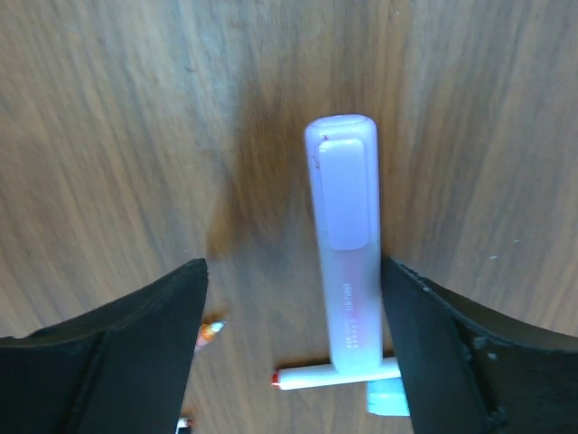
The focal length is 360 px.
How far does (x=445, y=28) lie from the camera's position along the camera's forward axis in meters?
0.11

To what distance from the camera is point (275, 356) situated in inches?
7.25

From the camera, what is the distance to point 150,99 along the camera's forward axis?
0.413 ft

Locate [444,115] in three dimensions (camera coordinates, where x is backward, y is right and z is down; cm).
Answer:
(-12.0, 5.1, -3.6)

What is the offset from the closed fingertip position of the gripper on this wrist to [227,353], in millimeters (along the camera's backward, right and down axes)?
(-37, -35, 51)

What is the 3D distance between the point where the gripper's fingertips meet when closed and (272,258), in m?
0.01

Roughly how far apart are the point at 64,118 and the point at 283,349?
0.14 m

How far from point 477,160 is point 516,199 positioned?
0.02m

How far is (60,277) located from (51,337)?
12.4cm

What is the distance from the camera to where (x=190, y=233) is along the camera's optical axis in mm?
152

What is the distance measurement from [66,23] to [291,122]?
0.08 m

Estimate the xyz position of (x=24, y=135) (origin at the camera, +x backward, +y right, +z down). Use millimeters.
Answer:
(-137, -106, -34)

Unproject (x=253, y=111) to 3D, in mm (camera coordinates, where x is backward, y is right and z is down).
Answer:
(-125, -15, -39)

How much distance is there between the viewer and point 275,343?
0.18 m

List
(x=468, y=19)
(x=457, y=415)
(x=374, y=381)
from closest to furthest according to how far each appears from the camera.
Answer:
1. (x=457, y=415)
2. (x=468, y=19)
3. (x=374, y=381)

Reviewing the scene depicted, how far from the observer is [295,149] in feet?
0.43

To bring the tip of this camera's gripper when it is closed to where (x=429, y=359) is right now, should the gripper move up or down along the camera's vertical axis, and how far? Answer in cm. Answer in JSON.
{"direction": "down", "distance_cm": 1.9}

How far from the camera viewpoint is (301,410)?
0.670 ft

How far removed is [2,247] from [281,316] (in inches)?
5.33

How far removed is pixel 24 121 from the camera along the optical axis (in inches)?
5.28

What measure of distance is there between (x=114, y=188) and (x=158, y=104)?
0.04m

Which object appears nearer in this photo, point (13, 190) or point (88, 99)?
point (88, 99)

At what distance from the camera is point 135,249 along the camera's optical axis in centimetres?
15.8

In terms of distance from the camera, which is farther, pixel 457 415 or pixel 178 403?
pixel 178 403

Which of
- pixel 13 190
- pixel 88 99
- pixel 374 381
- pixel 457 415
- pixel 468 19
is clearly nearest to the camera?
pixel 457 415

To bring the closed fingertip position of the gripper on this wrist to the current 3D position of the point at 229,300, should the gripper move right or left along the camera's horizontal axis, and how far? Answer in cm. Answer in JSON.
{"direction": "left", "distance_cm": 3.0}

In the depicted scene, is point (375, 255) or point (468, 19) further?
point (375, 255)
